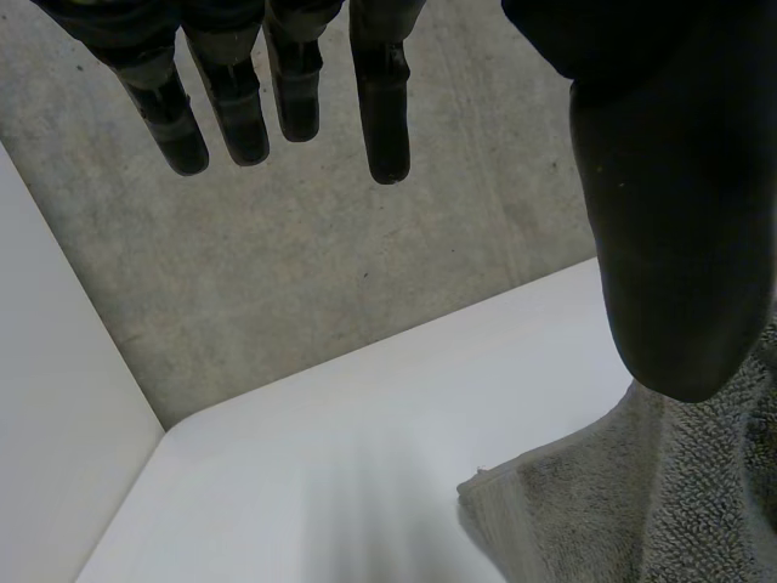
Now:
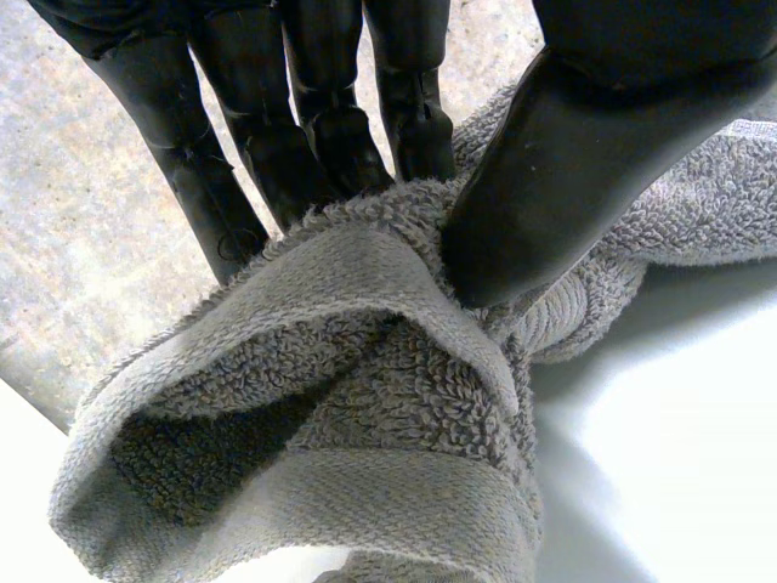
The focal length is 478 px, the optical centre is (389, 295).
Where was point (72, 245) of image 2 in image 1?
[202, 276]
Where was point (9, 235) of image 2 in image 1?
[161, 257]
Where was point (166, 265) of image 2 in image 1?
[267, 307]
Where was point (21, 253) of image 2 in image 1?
[165, 273]
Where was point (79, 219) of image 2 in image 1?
[213, 258]
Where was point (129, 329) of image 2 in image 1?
[224, 348]
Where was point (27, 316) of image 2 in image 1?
[156, 320]
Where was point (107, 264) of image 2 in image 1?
[223, 296]
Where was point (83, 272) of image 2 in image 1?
[204, 298]
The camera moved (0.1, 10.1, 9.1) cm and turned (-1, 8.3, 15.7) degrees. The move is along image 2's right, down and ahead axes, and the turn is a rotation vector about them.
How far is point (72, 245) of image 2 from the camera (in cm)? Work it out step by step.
Match in image 1: (202, 276)
Lens distortion: small
With the camera's turn undone = (202, 276) rotated by (1, -8.3, -15.7) degrees = (118, 331)
Shift in y = 331 - 245 = 86 px
Pixels from centre = 331 - 295 = 36 px
Depth = (focal length * move down - pixels from centre * move ahead) / shift = (478 * 10.1 - 36 * 9.1) / 86 = (4827.8 - 327.6) / 86 = 4500.2 / 86 = 52.3 cm
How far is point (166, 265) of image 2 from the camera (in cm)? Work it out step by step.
Match in image 1: (267, 307)
Lens distortion: small
With the camera's turn undone = (267, 307) rotated by (1, -8.3, -15.7) degrees = (198, 343)
Shift in y = 343 - 265 = 78 px
Pixels from centre = 343 - 295 = 48 px
Depth = (focal length * move down - pixels from centre * move ahead) / shift = (478 * 10.1 - 48 * 9.1) / 78 = (4827.8 - 436.8) / 78 = 4391 / 78 = 56.3 cm
